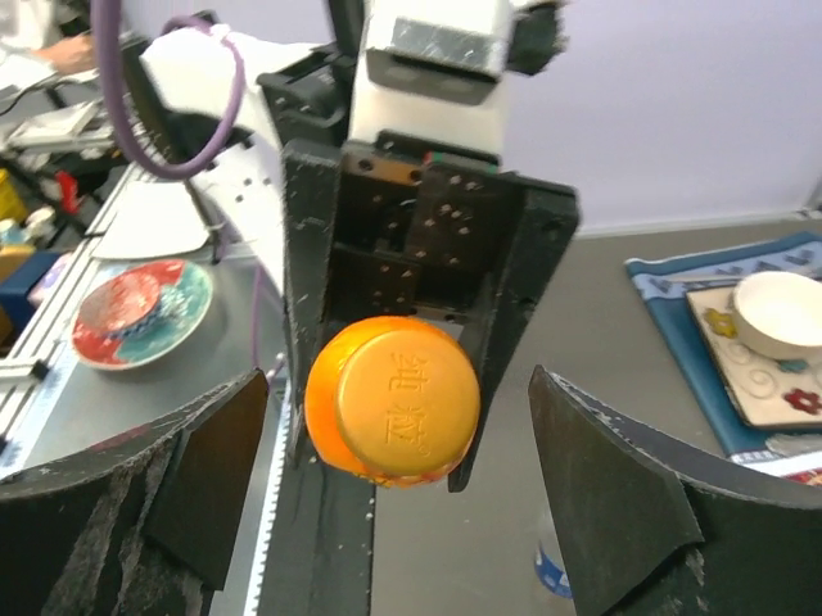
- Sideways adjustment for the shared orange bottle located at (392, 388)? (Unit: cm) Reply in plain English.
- The lateral move that lines the hand up with the shared orange bottle located at (392, 388) is 0.1 cm left.
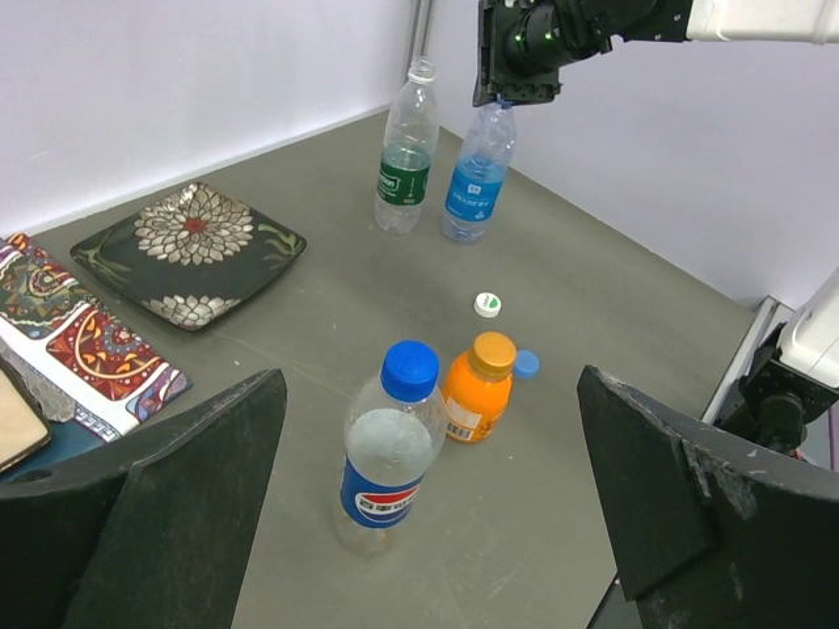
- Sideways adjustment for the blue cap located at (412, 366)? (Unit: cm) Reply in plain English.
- The lateral move that lines the hand up with the blue cap located at (412, 366) is 0.9 cm left.
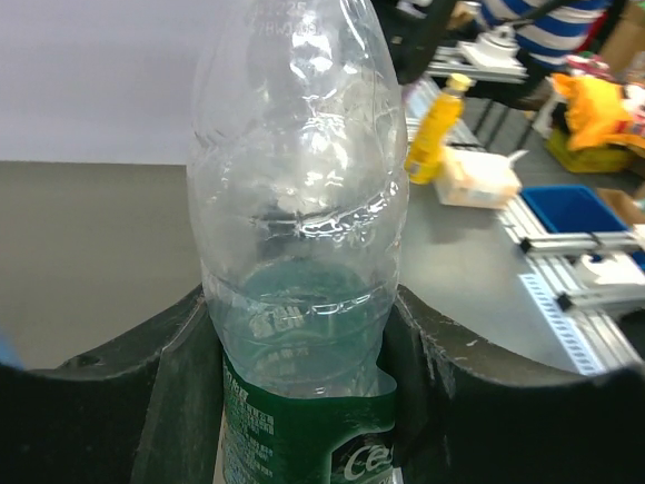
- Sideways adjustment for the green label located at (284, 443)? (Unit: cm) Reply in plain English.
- The lateral move that lines the hand up with the green label located at (284, 443) is 0.4 cm left.
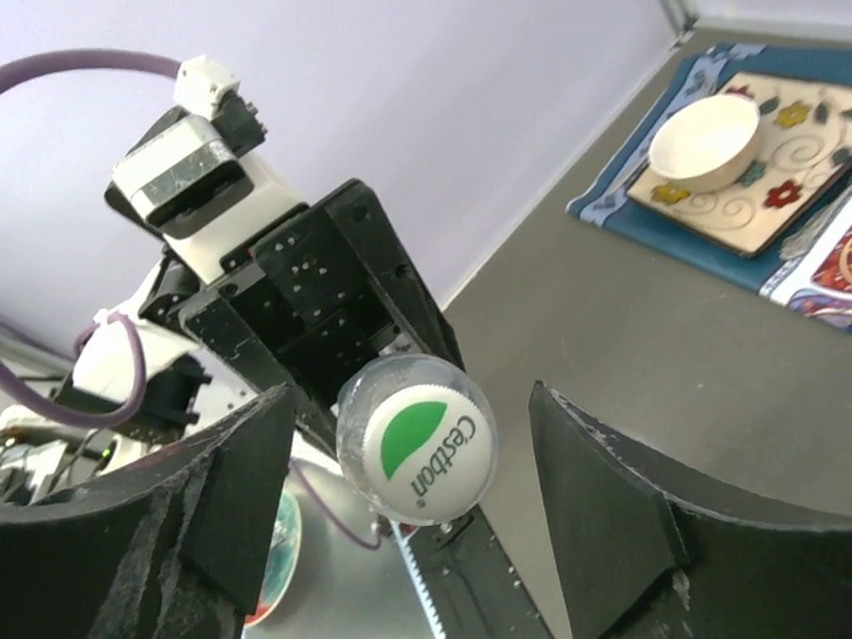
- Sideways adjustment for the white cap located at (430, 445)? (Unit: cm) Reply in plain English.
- The lateral move that lines the hand up with the white cap located at (430, 445) is 0.5 cm right.
